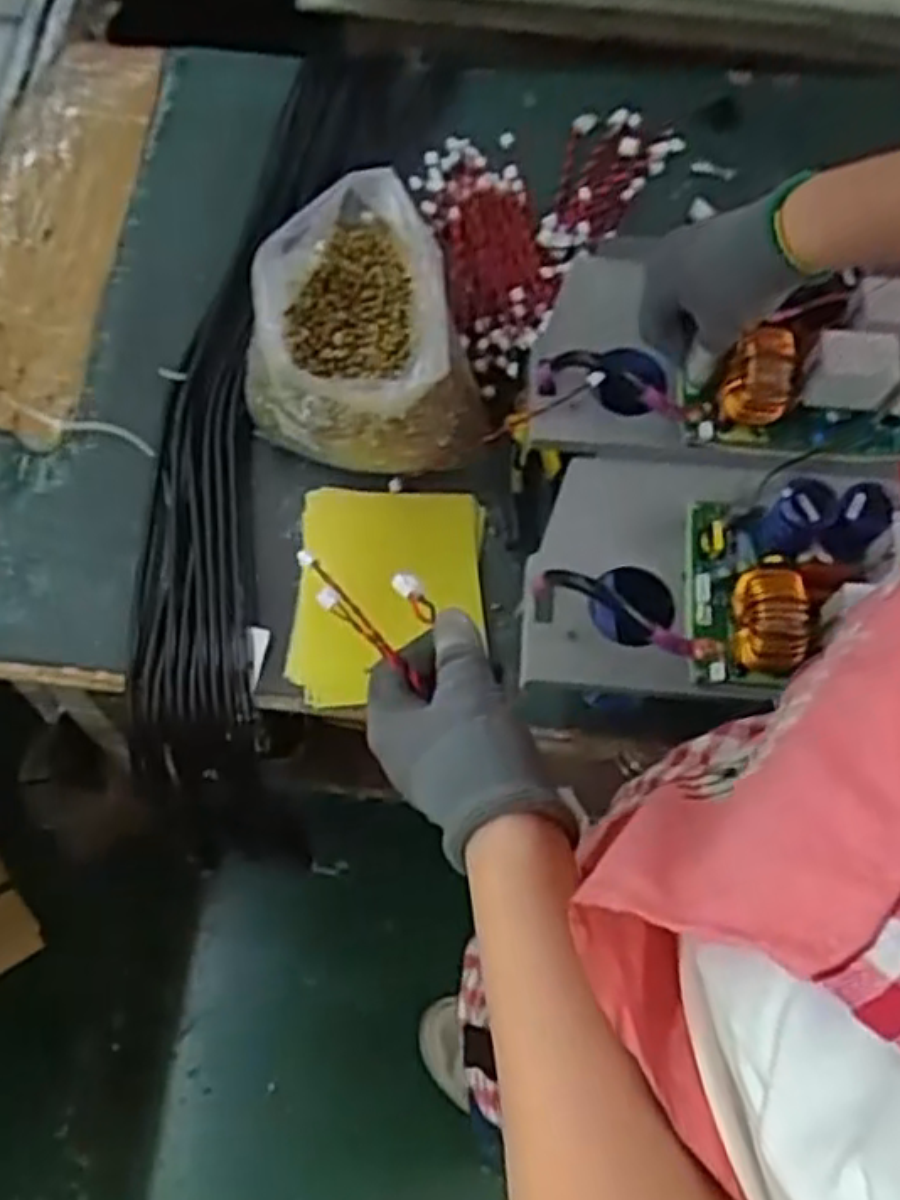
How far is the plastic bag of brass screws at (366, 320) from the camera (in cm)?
73.9
